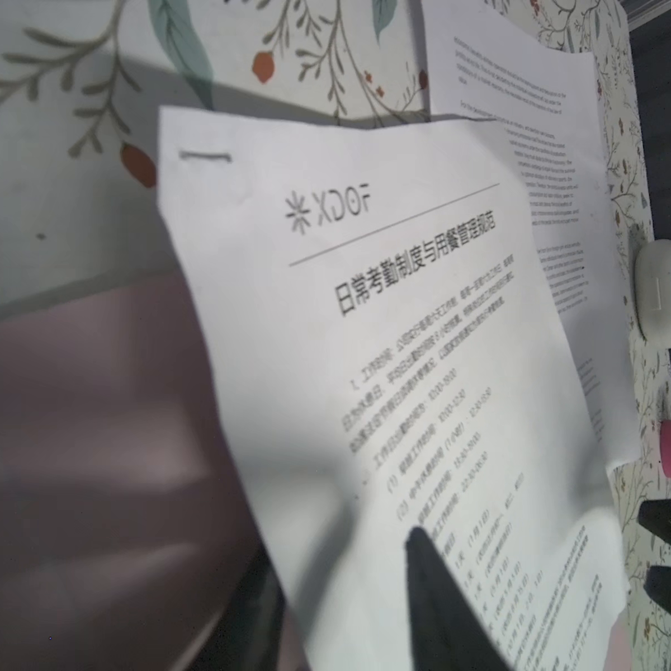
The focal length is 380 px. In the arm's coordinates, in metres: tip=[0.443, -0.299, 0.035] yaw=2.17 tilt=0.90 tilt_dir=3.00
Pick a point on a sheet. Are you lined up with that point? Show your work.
Sheet: at (401, 401)
Going straight down, the gripper lands at: (323, 545)
Gap right in the picture ≈ 0.030 m
Gap up in the picture ≈ 0.034 m
Picture right, in the arm's axes = (cos(yaw), sin(yaw)) = (cos(2.17), sin(2.17)) = (-0.564, 0.826)
Picture up, in the arm's axes = (-sin(yaw), cos(yaw)) = (-0.826, -0.564)
Move = gap right × picture right + gap up × picture up = 0.030 × (-0.564, 0.826) + 0.034 × (-0.826, -0.564) = (-0.045, 0.006) m
Target = tip + move = (0.443, -0.299) + (-0.045, 0.006) = (0.398, -0.293) m
Distance to move = √((-0.045)² + 0.006²) = 0.045 m
Lined up (within 0.02 m)? 0.045 ≥ 0.02, so no
